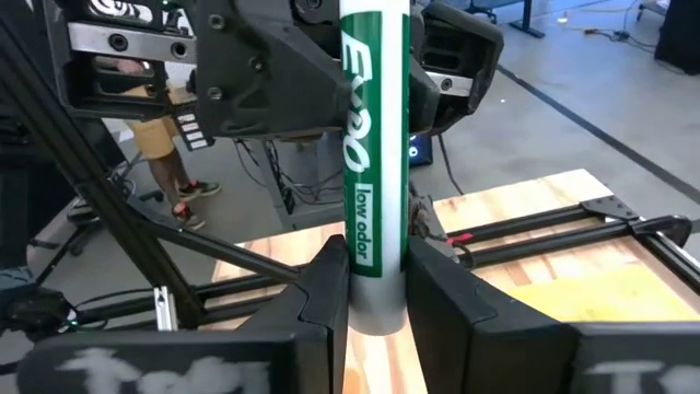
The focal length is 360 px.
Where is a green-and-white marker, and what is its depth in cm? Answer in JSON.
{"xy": [373, 18], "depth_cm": 8.3}
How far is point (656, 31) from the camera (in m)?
3.383
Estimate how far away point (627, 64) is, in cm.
298.9
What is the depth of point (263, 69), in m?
0.125
